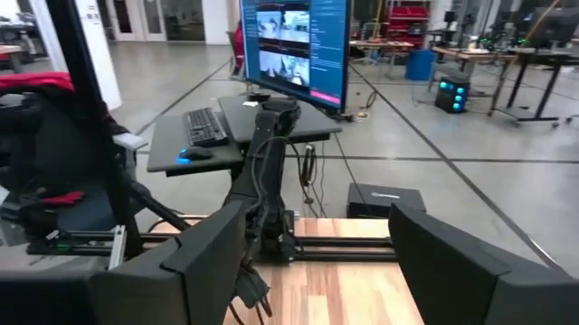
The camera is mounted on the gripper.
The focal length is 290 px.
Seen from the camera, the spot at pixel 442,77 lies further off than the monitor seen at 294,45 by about 3.67 metres.
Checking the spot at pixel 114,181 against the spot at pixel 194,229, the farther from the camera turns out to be the spot at pixel 114,181.
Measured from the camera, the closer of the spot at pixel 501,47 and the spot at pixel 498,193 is the spot at pixel 498,193.
